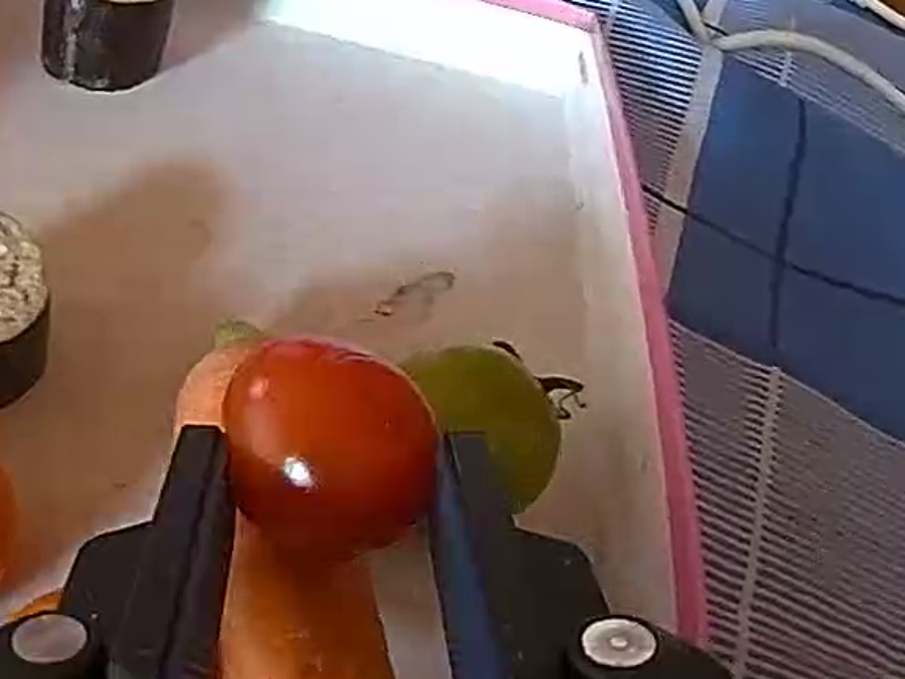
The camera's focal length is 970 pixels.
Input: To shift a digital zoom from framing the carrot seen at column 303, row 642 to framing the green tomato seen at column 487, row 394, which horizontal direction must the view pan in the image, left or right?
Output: right
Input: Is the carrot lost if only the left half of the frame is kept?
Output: no
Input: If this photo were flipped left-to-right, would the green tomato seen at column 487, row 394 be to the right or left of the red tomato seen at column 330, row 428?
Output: left
